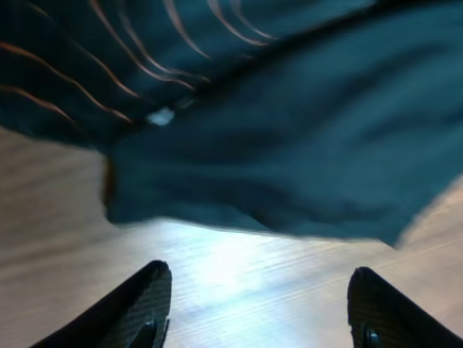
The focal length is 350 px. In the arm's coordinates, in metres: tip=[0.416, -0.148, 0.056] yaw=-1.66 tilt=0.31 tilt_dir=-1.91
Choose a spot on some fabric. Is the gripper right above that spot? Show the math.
Fabric: at (288, 94)
Going straight down, the gripper lands at: (222, 179)
Gap right in the picture: about 0.026 m
Gap up in the picture: about 0.033 m
Picture right, in the arm's axes = (cos(yaw), sin(yaw)) = (cos(-1.66), sin(-1.66)) = (-0.089, -0.996)
Picture up, in the arm's axes = (-sin(yaw), cos(yaw)) = (0.996, -0.089)
Move = gap right * picture right + gap up * picture up = 0.026 * (-0.089, -0.996) + 0.033 * (0.996, -0.089) = (0.031, -0.029) m
Target = tip + move = (0.416, -0.148) + (0.031, -0.029) = (0.447, -0.177) m
Length of the move = sqrt(0.031^2 + (-0.029)^2) = 0.042 m
Lined up (within 0.02 m)? 0.042 >= 0.02, so no
